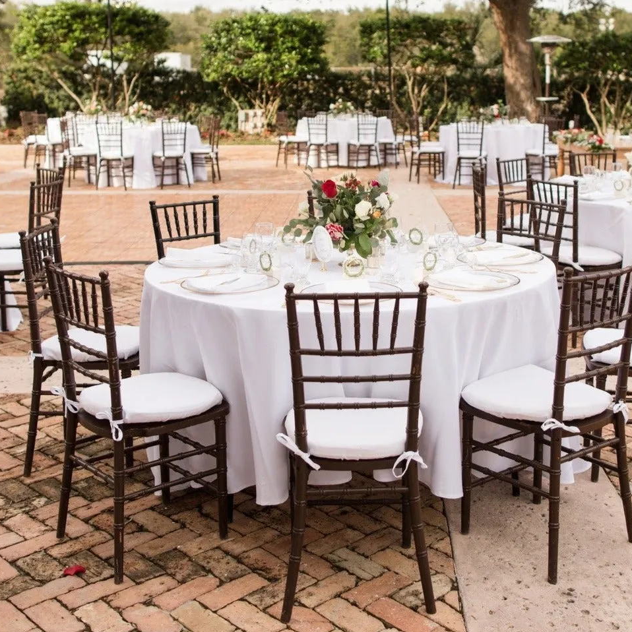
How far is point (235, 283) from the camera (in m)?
3.615
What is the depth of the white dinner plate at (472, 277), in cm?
358.0
